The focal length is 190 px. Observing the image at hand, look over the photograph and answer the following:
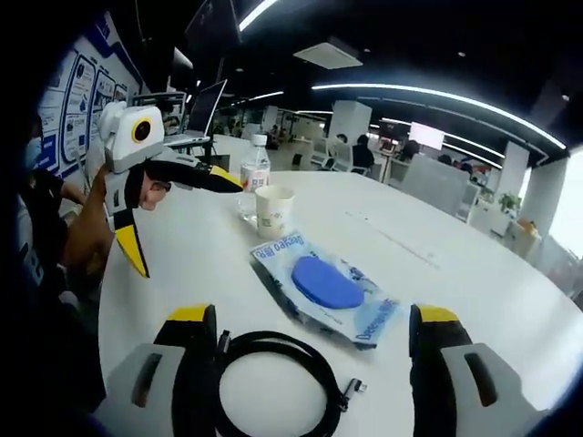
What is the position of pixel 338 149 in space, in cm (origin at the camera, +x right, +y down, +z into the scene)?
(47.6, -124.7, 316.9)

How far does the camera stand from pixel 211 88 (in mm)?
615

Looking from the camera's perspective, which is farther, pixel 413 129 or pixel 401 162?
pixel 413 129

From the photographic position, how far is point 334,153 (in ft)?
10.740

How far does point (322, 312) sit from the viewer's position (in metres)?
0.201

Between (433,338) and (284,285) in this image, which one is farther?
(284,285)

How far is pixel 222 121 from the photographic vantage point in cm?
451.1

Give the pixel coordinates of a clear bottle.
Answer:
(254, 187)

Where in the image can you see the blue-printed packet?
(328, 287)

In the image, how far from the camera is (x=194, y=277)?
226 millimetres

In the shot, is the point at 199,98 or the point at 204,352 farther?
the point at 199,98

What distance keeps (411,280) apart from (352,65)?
3913 mm

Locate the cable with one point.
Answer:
(273,373)

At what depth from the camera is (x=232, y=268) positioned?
0.860 feet

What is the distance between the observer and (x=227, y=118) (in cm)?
456.5

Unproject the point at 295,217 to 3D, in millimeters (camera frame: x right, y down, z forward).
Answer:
(-35, -11, 452)

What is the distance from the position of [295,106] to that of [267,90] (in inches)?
39.44

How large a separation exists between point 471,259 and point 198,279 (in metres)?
0.632

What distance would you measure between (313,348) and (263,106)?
5.954 metres

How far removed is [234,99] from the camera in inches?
175.75

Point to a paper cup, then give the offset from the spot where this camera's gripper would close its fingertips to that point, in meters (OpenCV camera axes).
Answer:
(273, 211), offset (-0.072, -0.072, 0.188)
